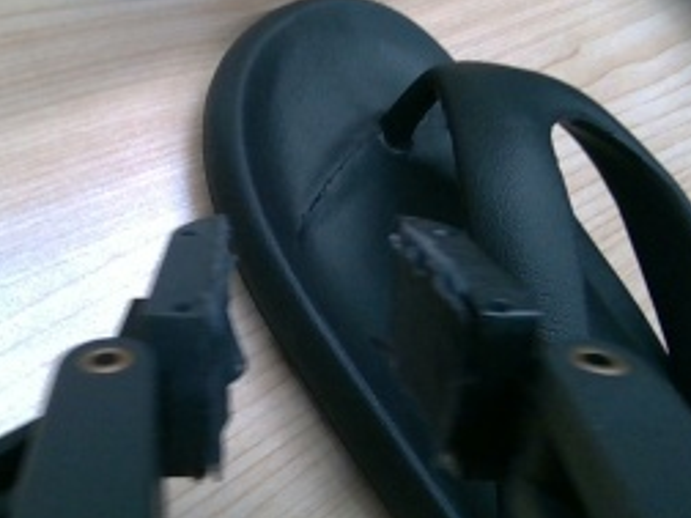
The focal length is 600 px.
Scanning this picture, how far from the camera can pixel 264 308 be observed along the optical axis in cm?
16.6

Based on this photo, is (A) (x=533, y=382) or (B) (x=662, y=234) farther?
(B) (x=662, y=234)

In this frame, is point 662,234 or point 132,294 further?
point 662,234

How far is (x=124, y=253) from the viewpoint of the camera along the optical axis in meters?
0.163

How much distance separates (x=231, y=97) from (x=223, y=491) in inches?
4.47

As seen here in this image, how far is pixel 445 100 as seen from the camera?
16.9 cm

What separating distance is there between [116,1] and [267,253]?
106 millimetres

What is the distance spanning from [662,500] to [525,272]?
0.089 metres

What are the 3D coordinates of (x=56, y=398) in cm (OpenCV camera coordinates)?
(-3.2, 1.6, 6.2)

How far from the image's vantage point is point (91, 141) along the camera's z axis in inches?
6.72

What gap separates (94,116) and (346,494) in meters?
0.134

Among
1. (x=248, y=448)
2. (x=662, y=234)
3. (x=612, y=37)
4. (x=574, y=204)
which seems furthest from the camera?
(x=612, y=37)

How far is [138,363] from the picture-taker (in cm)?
7.0

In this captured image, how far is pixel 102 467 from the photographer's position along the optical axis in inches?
2.14

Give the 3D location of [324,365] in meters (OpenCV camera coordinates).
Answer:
(-0.006, 0.028, 0.158)

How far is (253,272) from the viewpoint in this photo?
16.7 cm

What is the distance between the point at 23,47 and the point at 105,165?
0.047 m

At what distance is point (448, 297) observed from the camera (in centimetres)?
8.7

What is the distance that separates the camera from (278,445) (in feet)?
0.537

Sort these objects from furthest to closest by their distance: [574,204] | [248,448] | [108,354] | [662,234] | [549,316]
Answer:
[574,204]
[662,234]
[248,448]
[549,316]
[108,354]

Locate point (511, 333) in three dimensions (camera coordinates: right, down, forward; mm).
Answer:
(21, 10, 82)

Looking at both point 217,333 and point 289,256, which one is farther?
point 289,256

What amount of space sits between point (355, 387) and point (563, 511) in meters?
0.085
